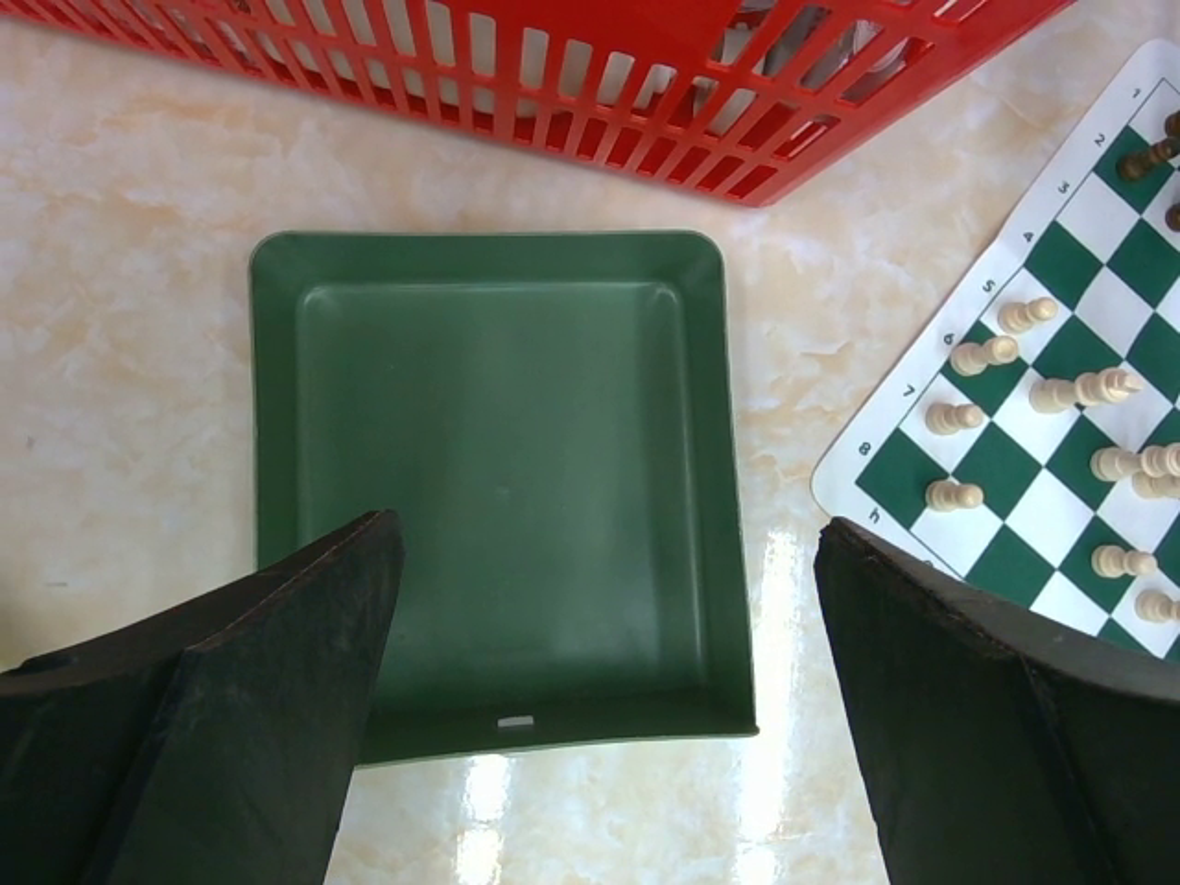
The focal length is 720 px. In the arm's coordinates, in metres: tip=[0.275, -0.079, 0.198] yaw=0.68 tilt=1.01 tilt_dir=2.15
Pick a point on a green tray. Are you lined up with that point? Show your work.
Green tray: pixel (513, 391)
Where the gripper would land if lowered vertically: (542, 539)
Error right in the image ≈ -0.014 m
Error up in the image ≈ 0.067 m
Image right, in the arm's axes = (cos(yaw), sin(yaw)) = (cos(0.68), sin(0.68)) = (0.778, 0.629)
Image up, in the arm's axes = (-sin(yaw), cos(yaw)) = (-0.629, 0.778)
Move = error right × image right + error up × image up = -0.014 × (0.778, 0.629) + 0.067 × (-0.629, 0.778) = (-0.053, 0.043) m
Target = tip + move = (0.275, -0.079) + (-0.053, 0.043) = (0.222, -0.036) m
Length of the move = √((-0.053)² + 0.043²) = 0.068 m
Lined up (within 0.02 m)? 0.068 ≥ 0.02, so no
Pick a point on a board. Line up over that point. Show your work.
Board: pixel (1088, 240)
Where the gripper would land if lowered vertically: (542, 539)
Error right in the image ≈ 0.290 m
Error up in the image ≈ 0.158 m
Image right, in the arm's axes = (cos(yaw), sin(yaw)) = (cos(0.68), sin(0.68)) = (0.778, 0.629)
Image up, in the arm's axes = (-sin(yaw), cos(yaw)) = (-0.629, 0.778)
Move = error right × image right + error up × image up = 0.290 × (0.778, 0.629) + 0.158 × (-0.629, 0.778) = (0.126, 0.305) m
Target = tip + move = (0.275, -0.079) + (0.126, 0.305) = (0.401, 0.226) m
Length of the move = √(0.126² + 0.305²) = 0.330 m
Already lined up (within 0.02 m)? 0.330 ≥ 0.02, so no
